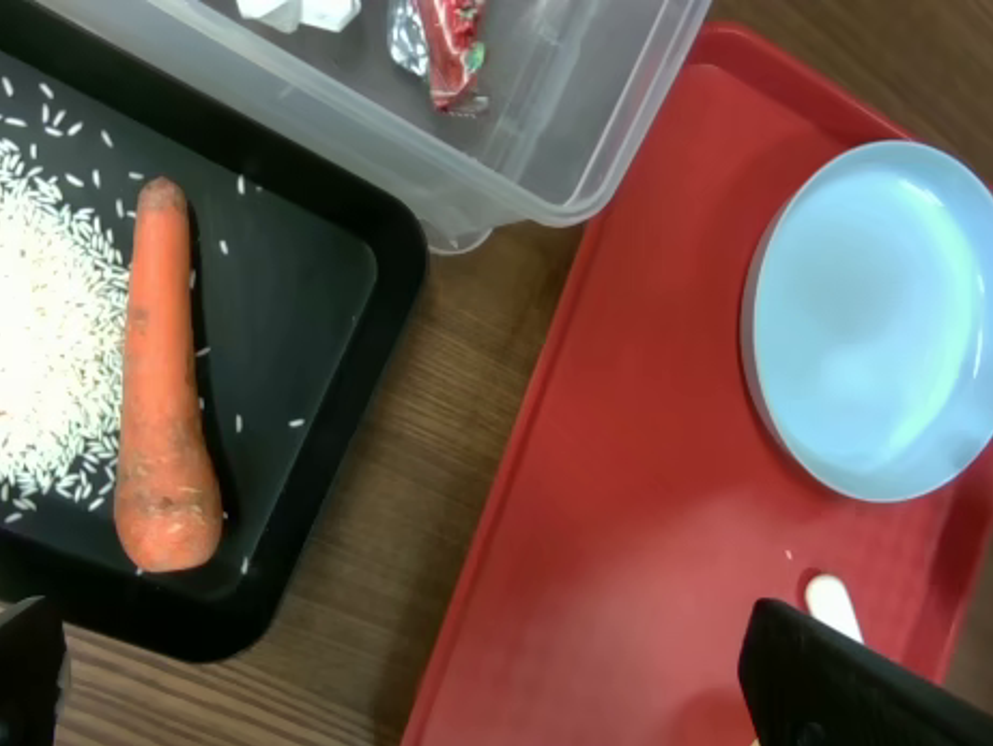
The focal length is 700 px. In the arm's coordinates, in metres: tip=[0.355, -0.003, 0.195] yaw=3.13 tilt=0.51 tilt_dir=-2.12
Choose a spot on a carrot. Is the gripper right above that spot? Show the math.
Carrot: at (166, 514)
Spot straight below the gripper: (273, 456)
Offset right in the image ≈ -0.040 m
Offset up in the image ≈ -0.015 m
Image right, in the arm's axes = (cos(yaw), sin(yaw)) = (cos(3.13), sin(3.13)) = (-1.000, 0.012)
Image up, in the arm's axes = (-sin(yaw), cos(yaw)) = (-0.012, -1.000)
Move = offset right · image right + offset up · image up = -0.040 · (-1.000, 0.012) + (-0.015) · (-0.012, -1.000) = (0.040, 0.015) m
New position = tip + move = (0.355, -0.003) + (0.040, 0.015) = (0.395, 0.012) m
Distance to move = √(0.040² + 0.015²) = 0.043 m
Lined up (within 0.02 m)? 0.043 ≥ 0.02, so no
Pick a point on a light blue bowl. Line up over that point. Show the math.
Light blue bowl: at (884, 299)
Spot straight below the gripper: (273, 456)
Offset right in the image ≈ 0.327 m
Offset up in the image ≈ 0.078 m
Image right, in the arm's axes = (cos(yaw), sin(yaw)) = (cos(3.13), sin(3.13)) = (-1.000, 0.012)
Image up, in the arm's axes = (-sin(yaw), cos(yaw)) = (-0.012, -1.000)
Move = offset right · image right + offset up · image up = 0.327 · (-1.000, 0.012) + 0.078 · (-0.012, -1.000) = (-0.328, -0.074) m
New position = tip + move = (0.355, -0.003) + (-0.328, -0.074) = (0.027, -0.077) m
Distance to move = √((-0.328)² + (-0.074)²) = 0.336 m
Lined up before moving (within 0.02 m)? 0.336 ≥ 0.02, so no
